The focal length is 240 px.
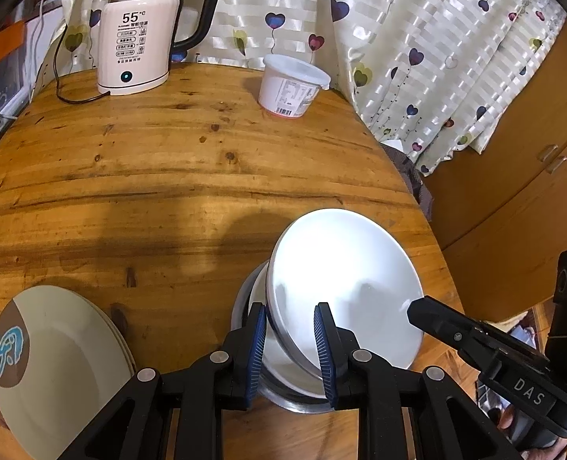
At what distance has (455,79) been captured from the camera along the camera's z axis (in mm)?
552

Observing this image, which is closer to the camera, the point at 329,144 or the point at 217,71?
the point at 329,144

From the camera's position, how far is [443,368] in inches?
8.97

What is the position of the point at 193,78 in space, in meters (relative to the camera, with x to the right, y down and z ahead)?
(-0.179, -0.306, 0.392)

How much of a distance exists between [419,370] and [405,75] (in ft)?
2.728

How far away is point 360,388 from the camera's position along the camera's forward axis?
0.202 ft

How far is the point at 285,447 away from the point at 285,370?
0.093 metres

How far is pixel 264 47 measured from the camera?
476 mm

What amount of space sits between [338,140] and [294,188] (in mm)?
180

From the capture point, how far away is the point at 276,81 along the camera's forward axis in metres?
0.336

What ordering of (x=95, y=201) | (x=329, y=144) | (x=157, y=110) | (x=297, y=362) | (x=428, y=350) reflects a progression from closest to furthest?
1. (x=297, y=362)
2. (x=95, y=201)
3. (x=428, y=350)
4. (x=157, y=110)
5. (x=329, y=144)

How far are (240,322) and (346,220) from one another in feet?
0.321

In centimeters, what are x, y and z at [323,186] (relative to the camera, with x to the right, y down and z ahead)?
(5.4, -6.0, 32.2)

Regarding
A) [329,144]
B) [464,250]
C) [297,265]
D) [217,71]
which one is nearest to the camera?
[297,265]

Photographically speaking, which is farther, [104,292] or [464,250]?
[464,250]

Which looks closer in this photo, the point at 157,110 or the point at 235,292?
the point at 235,292

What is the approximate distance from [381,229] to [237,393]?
0.139m

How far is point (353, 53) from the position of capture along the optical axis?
0.434 meters

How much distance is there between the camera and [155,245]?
0.658ft

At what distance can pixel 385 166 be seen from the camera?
1.402 feet

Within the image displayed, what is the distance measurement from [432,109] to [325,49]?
1.574 feet

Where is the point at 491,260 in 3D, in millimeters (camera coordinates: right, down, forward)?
(818, 99, 688)

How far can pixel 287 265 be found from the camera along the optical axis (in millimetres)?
137
